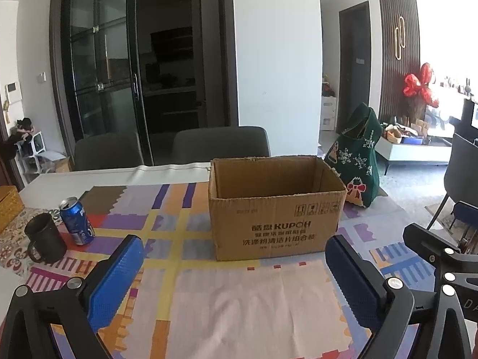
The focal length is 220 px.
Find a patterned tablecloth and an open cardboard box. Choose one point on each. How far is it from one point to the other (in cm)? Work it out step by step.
Patterned tablecloth: at (237, 307), depth ~ 31.2 cm
Open cardboard box: at (275, 208), depth ~ 33.9 cm
Gap in the image plane ~ 17.2 cm
Depth gap = 33.9 - 31.2 = 2.7 cm
Distance = sqrt(gap in the image plane**2 + depth gap**2) = sqrt(17.2**2 + 2.7**2) = 17.4 cm
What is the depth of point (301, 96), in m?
1.424
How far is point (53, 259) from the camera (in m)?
0.361
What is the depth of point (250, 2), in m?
1.115
